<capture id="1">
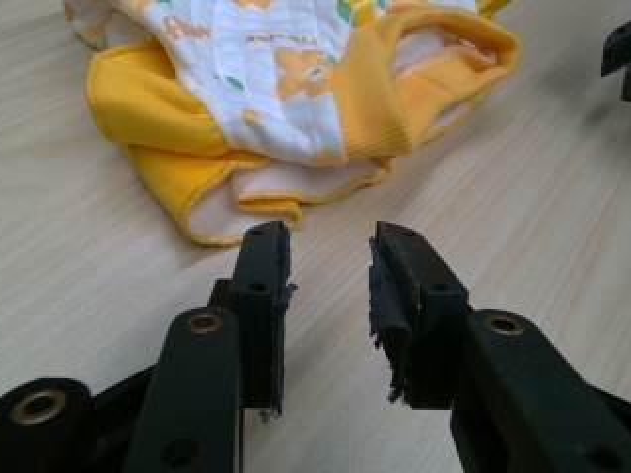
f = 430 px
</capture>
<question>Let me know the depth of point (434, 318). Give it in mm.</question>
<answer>around 75 mm</answer>
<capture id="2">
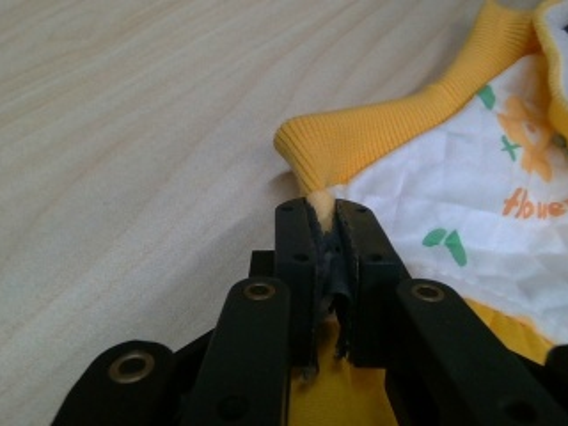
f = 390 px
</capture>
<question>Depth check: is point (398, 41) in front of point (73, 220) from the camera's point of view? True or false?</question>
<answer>false</answer>
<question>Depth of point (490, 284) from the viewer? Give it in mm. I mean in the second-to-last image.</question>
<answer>around 167 mm</answer>
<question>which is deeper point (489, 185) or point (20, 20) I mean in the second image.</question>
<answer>point (20, 20)</answer>
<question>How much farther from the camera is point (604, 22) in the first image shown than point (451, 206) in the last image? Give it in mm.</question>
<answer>240 mm</answer>
